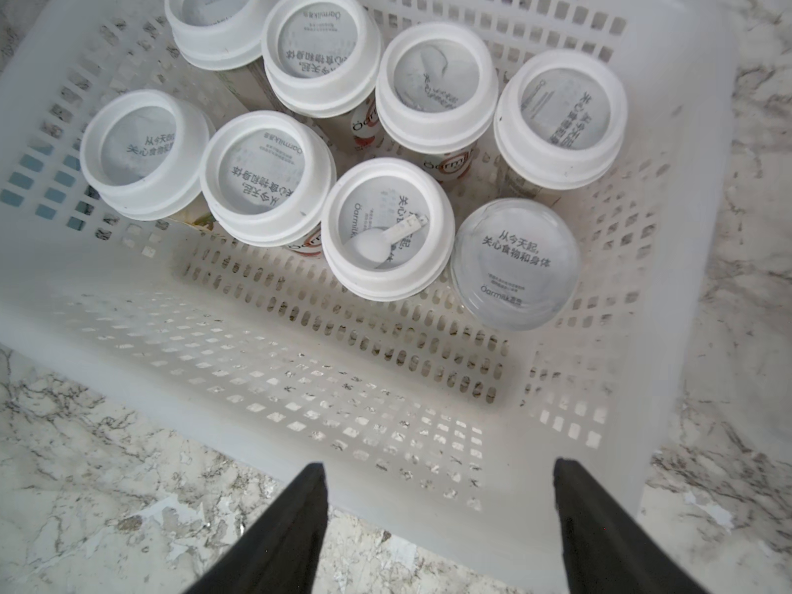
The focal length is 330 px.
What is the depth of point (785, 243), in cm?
24.4
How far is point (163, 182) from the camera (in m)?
0.177
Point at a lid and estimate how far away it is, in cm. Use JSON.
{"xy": [515, 265], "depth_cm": 18.8}
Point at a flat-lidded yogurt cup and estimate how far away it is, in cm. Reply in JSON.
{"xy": [438, 85], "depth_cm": 18.2}
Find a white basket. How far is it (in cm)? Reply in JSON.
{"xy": [438, 409], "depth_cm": 22.1}
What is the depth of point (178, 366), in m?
0.154
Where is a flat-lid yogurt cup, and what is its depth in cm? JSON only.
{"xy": [267, 170], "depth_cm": 17.9}
